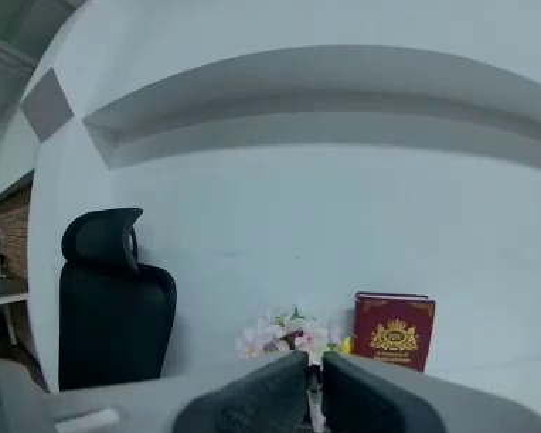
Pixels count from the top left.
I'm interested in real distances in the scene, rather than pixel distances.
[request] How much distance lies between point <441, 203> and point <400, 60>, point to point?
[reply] Roughly 34cm.
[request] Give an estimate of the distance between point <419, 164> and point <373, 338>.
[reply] Roughly 42cm.
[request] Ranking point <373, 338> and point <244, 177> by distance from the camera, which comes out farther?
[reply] Point <244, 177>.
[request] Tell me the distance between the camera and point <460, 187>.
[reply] Roughly 39cm.
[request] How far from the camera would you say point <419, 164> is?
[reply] Roughly 43cm.
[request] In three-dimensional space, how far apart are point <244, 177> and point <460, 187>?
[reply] Roughly 55cm.
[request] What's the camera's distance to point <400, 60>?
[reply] Roughly 36cm.
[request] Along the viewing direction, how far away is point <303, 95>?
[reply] Roughly 55cm.
